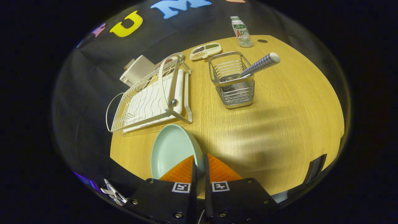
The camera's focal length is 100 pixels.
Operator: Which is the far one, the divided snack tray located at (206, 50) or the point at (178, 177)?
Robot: divided snack tray located at (206, 50)
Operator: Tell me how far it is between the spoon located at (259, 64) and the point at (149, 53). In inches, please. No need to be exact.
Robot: 32
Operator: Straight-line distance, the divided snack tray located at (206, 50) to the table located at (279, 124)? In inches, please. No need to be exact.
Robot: 18
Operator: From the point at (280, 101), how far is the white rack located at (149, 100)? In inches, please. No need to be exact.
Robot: 18
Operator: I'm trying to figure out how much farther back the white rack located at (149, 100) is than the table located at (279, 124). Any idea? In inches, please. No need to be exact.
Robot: 9
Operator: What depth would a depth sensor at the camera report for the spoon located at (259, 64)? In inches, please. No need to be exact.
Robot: 3
